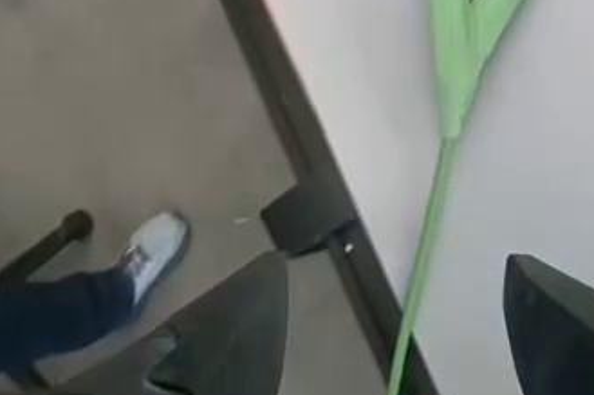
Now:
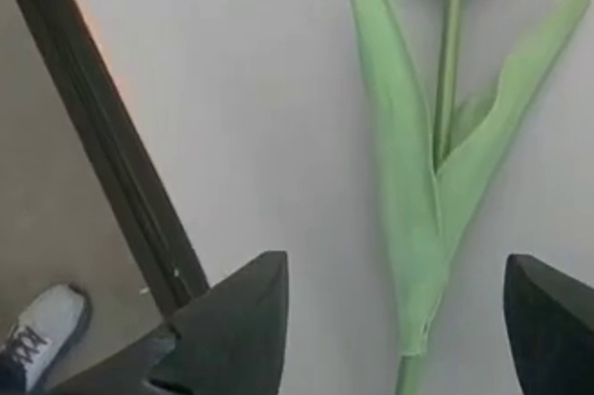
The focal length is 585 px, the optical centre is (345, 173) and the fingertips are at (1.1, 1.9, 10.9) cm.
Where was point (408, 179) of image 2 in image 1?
[451, 8]
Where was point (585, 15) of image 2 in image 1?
out of view
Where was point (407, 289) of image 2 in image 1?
[447, 86]
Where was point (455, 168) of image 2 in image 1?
[487, 1]
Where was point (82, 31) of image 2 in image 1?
out of view
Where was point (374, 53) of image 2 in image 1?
out of view
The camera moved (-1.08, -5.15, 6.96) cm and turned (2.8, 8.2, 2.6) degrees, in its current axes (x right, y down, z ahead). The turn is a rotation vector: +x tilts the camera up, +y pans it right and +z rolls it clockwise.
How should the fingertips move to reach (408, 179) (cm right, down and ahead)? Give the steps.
Same point in image 1: (451, 8)
Lens distortion: small
Without the rotation = (451, 8) rotated by (-2.8, -8.2, -2.6) degrees = (359, 38)
Shift in y = 38 - 179 = -141 px
Pixels from centre = 38 - 173 = -135 px
Depth = (focal length * move down - pixels from centre * move ahead) / shift = (585 * (-5.15) - (-135) * 6.96) / (-141) = (-3012.75 - (-939.6)) / (-141) = -2073.15 / (-141) = 14.7 cm
Right of the camera = (x - centre x) * depth / focal length = (408 - 345) * 14.7 / 585 = 1.6 cm
Down from the camera = (y - centre y) * depth / focal length = (179 - 173) * 14.7 / 585 = 0.2 cm
Offset = (right, down, depth) - fingertips = (1.6, 0.2, 14.7) - (1.1, 1.9, 10.9) = (0.5, -1.7, 3.8) cm
Between the fingers? no
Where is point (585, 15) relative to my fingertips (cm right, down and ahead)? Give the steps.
Same point in image 1: out of view, so can't triangulate
Depth ~ 16.0 cm
Right of the camera = (x - centre x) * depth / focal length = (585 - 345) * 16.0 / 585 = 6.6 cm
Down from the camera = (y - centre y) * depth / focal length = (15 - 173) * 16.0 / 585 = -4.3 cm
Offset = (right, down, depth) - fingertips = (6.6, -4.3, 16.0) - (1.1, 1.9, 10.9) = (5.5, -6.2, 5.1) cm
Between the fingers? no
